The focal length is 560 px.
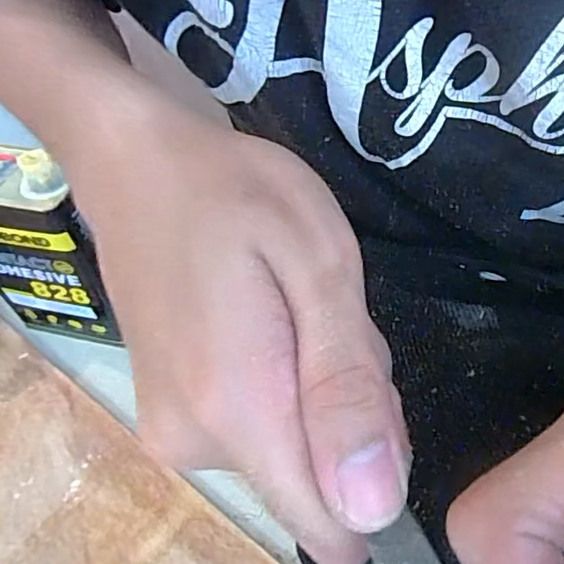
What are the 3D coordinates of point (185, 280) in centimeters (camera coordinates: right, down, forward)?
(-2.0, -0.1, 13.1)

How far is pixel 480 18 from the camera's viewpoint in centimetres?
17.4

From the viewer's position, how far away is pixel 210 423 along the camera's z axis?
11.9 cm

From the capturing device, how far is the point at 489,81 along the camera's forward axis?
7.71 inches

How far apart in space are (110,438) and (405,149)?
1.843 feet

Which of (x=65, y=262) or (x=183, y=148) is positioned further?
(x=65, y=262)

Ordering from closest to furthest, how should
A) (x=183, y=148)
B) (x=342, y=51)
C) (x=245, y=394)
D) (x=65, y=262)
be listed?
1. (x=245, y=394)
2. (x=183, y=148)
3. (x=342, y=51)
4. (x=65, y=262)

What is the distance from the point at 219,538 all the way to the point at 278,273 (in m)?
0.536

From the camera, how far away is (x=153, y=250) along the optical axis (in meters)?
0.141

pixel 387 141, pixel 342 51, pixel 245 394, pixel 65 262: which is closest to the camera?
pixel 245 394

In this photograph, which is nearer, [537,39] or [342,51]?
[537,39]

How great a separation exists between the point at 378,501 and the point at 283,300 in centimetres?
4.5

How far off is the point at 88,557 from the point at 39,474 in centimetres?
11.5

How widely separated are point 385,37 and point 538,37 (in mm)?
54

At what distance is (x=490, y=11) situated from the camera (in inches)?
6.63

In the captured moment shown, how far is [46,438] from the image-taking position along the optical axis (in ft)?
2.274

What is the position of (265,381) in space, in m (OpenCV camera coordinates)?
(-0.002, 0.020, 0.117)

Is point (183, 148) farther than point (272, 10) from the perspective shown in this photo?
No

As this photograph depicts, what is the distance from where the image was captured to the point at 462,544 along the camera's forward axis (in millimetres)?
96

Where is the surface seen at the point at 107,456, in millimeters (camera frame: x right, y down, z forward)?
(-182, 190, 671)

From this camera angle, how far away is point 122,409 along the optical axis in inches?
28.29

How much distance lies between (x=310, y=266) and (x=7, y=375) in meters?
0.722

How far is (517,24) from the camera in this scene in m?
0.168
